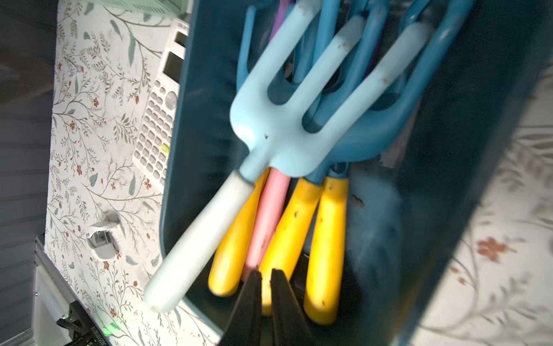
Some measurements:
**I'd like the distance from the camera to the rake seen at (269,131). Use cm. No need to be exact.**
Roughly 11 cm from the viewpoint.

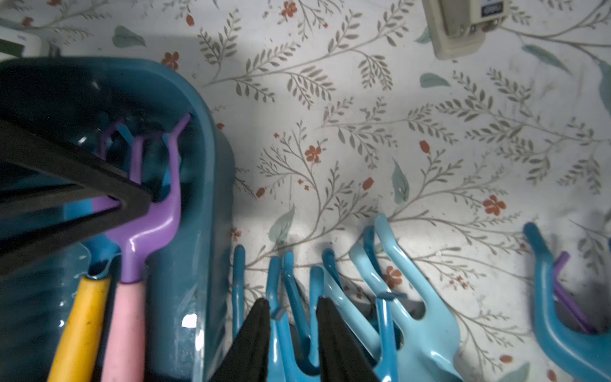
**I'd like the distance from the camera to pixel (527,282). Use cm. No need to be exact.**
Roughly 17 cm from the viewpoint.

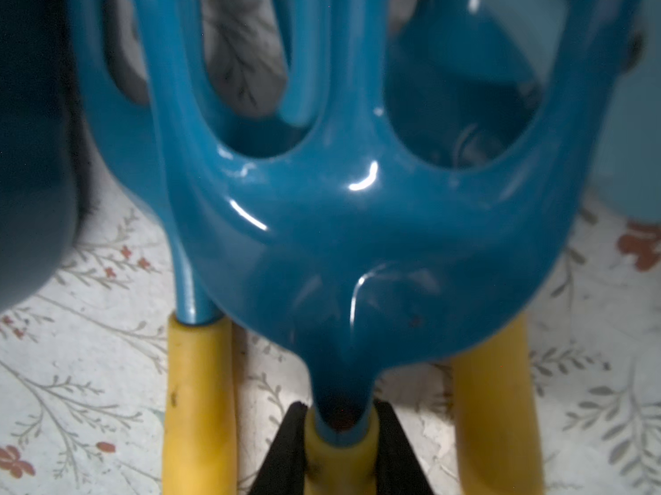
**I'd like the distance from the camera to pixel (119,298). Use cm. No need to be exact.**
Roughly 11 cm from the viewpoint.

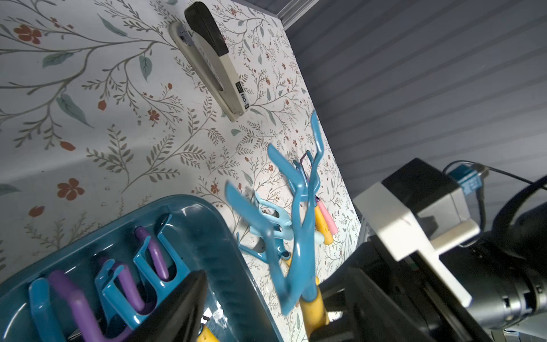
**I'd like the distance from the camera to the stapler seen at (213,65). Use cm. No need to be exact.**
Roughly 28 cm from the viewpoint.

